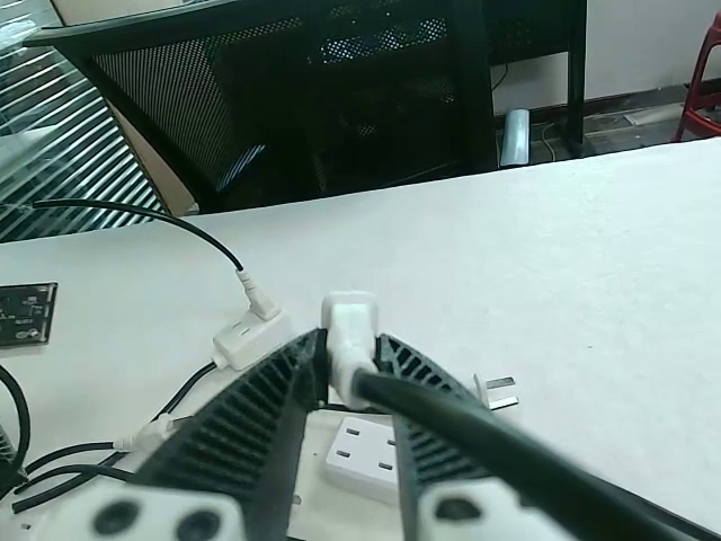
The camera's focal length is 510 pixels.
[INFO] pixel (561,96) z distance from camera (centimeters): 196.7
[INFO] pixel (642,184) / pixel (178,196) distance (centimeters): 103.1
[INFO] pixel (178,196) depth (from camera) (centimeters): 118.8
[INFO] farthest of pixel (571,317) and pixel (642,184): pixel (642,184)
[INFO] distance from camera to pixel (114,231) (centimeters): 53.6
